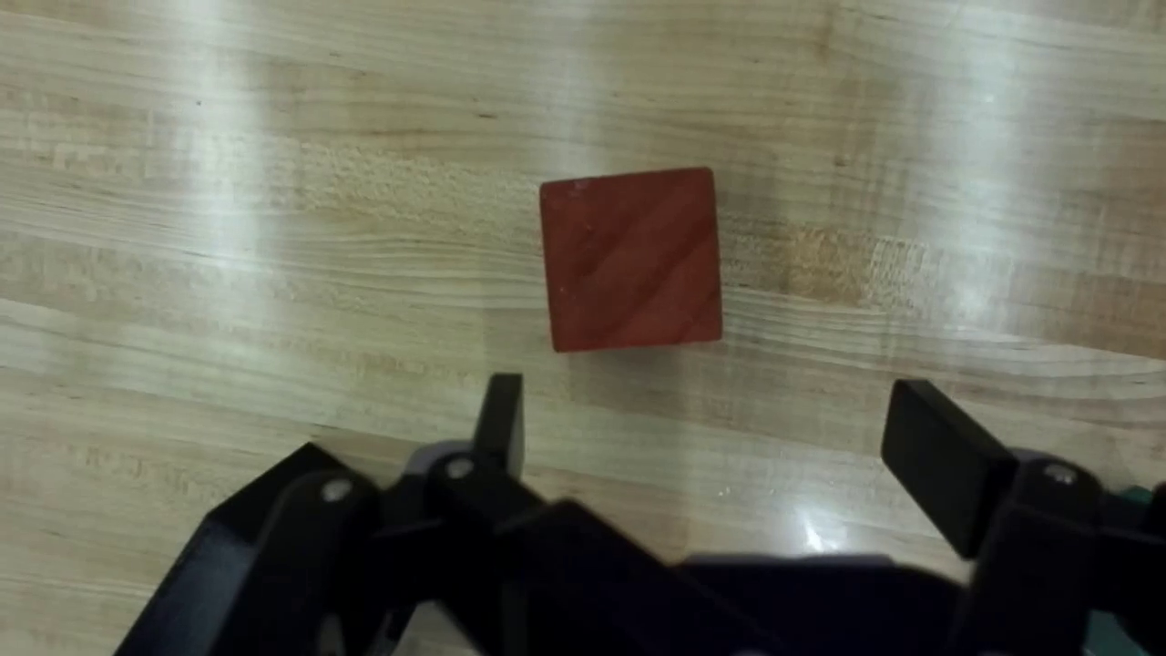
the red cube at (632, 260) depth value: 7.3 inches.
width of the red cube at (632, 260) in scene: 1.9 inches.
